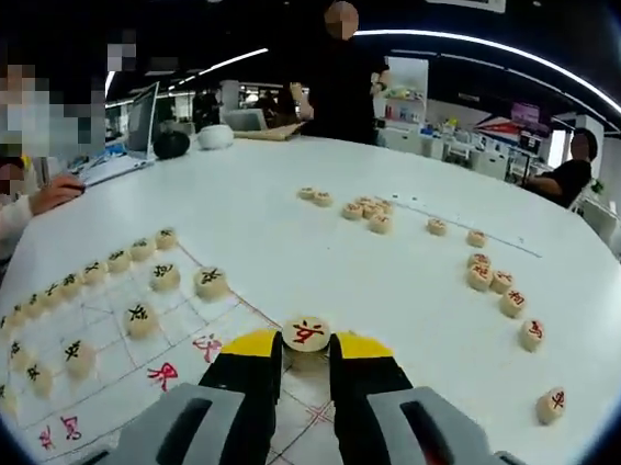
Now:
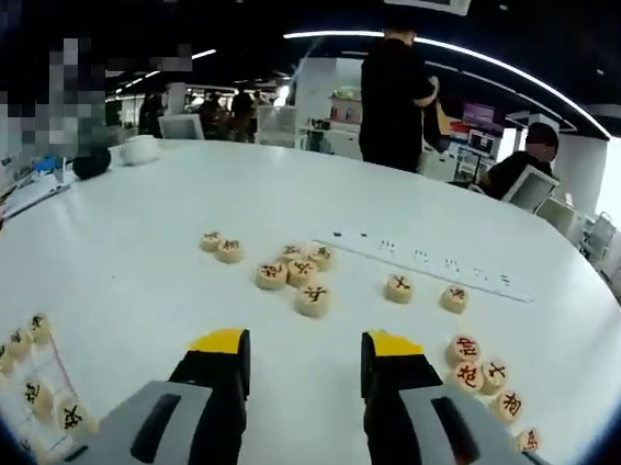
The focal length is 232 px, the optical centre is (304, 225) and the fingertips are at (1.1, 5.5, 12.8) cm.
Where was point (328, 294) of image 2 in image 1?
[390, 221]
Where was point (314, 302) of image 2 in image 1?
[382, 224]
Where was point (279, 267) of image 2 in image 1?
[357, 206]
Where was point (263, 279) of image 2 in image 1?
[347, 211]
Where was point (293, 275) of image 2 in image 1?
[367, 211]
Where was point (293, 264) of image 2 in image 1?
[366, 206]
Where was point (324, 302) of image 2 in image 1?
[389, 226]
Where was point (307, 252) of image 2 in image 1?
[375, 201]
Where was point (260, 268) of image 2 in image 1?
[345, 206]
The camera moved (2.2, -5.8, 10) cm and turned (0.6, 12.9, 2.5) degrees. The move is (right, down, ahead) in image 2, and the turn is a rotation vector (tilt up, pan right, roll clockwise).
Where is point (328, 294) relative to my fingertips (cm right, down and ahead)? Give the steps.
Same point in image 1: (390, 221)
Lens distortion: small
With the camera's turn undone = (390, 221) rotated by (-0.6, -12.9, -2.5) degrees = (334, 221)
Shift in y = 221 − 294 = -73 px
Pixels from centre = 221 − 225 = -4 px
Depth = (focal length × move down − pixels from centre × move ahead) ÷ shift = (232 × (-5.8) − (-4) × 10) ÷ (-73) = (-1345.6 − (-40)) ÷ (-73) = -1305.6 ÷ (-73) = 17.9 cm
Right of the camera ≈ 1.9 cm
Down from the camera ≈ 5.6 cm
Offset = (right, down, depth) − fingertips = (1.9, 5.6, 17.9) − (1.1, 5.5, 12.8) = (0.8, 0.1, 5.1) cm
Between the fingers? no
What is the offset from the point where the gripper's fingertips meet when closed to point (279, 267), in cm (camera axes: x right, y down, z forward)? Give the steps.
Same point in image 1: (357, 206)
Lens distortion: small
With the camera's turn undone = (357, 206) rotated by (-0.6, -12.9, -2.5) degrees = (303, 208)
Shift in y = 208 − 267 = -59 px
Pixels from centre = 208 − 225 = -17 px
Depth = (focal length × move down − pixels from centre × move ahead) ÷ shift = (232 × (-5.8) − (-17) × 10) ÷ (-59) = (-1345.6 − (-170)) ÷ (-59) = -1175.6 ÷ (-59) = 19.9 cm
Right of the camera = (x − centre x) × depth ÷ focal length = (279 − 304) × 19.9 ÷ 232 = -2.1 cm
Down from the camera = (y − centre y) × depth ÷ focal length = (267 − 225) × 19.9 ÷ 232 = 3.6 cm
Offset = (right, down, depth) − fingertips = (-2.1, 3.6, 19.9) − (1.1, 5.5, 12.8) = (-3.2, -1.9, 7.1) cm
Between the fingers? no
